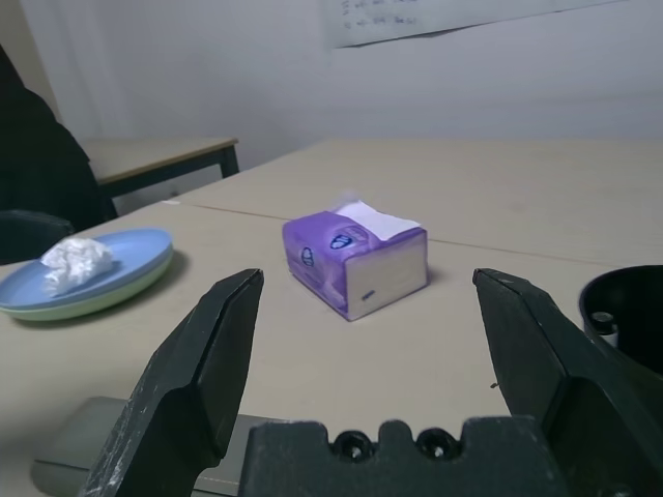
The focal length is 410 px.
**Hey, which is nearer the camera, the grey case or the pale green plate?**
the grey case

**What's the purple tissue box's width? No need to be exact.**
~89 mm

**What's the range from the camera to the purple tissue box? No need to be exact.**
~346 mm

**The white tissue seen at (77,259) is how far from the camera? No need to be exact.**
~444 mm

